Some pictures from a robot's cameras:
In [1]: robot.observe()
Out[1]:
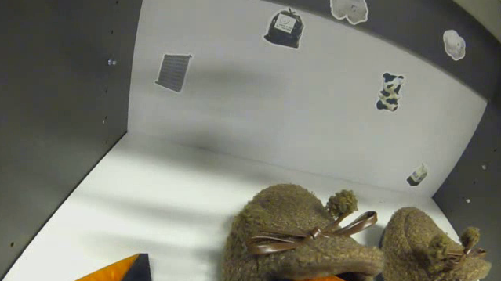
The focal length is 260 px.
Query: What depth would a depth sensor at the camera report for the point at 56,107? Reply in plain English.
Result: The point at 56,107 sits 120 mm from the camera.
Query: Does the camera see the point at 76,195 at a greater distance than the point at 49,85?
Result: Yes.
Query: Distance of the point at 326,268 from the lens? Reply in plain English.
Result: The depth at the point at 326,268 is 101 mm.
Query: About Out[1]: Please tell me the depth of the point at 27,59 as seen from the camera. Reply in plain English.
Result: The camera is separated from the point at 27,59 by 79 mm.
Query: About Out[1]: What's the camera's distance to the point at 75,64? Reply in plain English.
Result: The range from the camera to the point at 75,64 is 130 mm.
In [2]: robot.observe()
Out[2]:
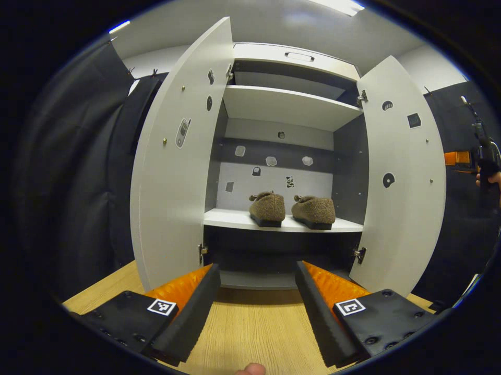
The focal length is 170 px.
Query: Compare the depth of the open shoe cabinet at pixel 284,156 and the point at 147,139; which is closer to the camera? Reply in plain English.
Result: Between the open shoe cabinet at pixel 284,156 and the point at 147,139, the one that comes first in depth is the point at 147,139.
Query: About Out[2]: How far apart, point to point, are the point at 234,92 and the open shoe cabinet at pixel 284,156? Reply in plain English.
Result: The real-world distance between the point at 234,92 and the open shoe cabinet at pixel 284,156 is approximately 428 mm.
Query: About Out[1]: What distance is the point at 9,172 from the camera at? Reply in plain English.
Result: From the lens, the point at 9,172 is about 80 mm away.
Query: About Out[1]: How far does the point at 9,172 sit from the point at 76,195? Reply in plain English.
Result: The actual distance between the point at 76,195 and the point at 9,172 is close to 85 mm.
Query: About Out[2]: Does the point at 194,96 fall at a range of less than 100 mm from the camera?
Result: No.
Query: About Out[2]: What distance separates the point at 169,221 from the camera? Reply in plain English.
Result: Seen from the camera, the point at 169,221 lies at a depth of 254 mm.
